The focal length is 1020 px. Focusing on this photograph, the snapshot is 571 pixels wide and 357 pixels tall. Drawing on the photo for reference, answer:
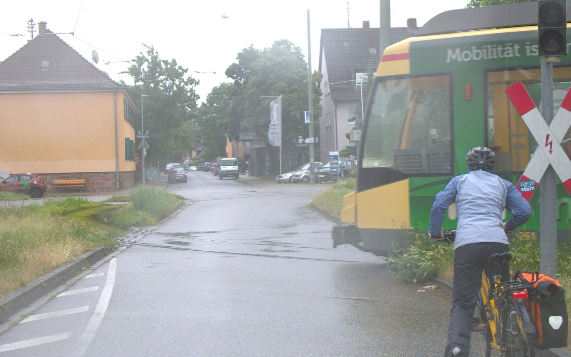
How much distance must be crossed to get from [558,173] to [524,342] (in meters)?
4.16

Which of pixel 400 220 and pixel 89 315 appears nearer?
pixel 89 315

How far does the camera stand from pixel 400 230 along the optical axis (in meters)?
12.9

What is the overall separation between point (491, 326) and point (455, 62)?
6.07m

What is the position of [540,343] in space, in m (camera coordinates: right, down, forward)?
(1.51, 0.99, 5.99)

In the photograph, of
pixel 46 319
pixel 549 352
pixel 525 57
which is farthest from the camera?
pixel 525 57

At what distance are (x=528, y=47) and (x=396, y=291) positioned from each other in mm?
3250

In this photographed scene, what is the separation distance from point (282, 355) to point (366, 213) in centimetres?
544

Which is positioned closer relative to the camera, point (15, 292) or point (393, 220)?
point (15, 292)

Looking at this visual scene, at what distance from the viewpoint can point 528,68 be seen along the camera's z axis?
12027 mm

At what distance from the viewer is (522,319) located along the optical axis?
5870 millimetres

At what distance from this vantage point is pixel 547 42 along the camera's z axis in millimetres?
11911

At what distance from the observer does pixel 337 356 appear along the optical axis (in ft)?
26.1

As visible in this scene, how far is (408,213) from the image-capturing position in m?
12.8

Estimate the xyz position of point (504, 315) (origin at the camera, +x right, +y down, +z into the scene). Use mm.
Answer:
(1383, 873, 6379)

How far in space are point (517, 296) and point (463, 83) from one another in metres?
6.71

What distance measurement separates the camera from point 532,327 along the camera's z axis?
235 inches

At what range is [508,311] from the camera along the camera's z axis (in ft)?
19.6

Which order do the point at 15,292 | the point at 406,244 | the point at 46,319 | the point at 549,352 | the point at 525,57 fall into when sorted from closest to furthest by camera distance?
the point at 549,352, the point at 46,319, the point at 15,292, the point at 525,57, the point at 406,244

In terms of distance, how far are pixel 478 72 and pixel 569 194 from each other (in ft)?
5.94

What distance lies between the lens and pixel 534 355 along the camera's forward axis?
6073 mm

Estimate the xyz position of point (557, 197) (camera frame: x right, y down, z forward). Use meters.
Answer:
(3.16, 0.26, 11.78)

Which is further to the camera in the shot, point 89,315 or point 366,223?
point 366,223
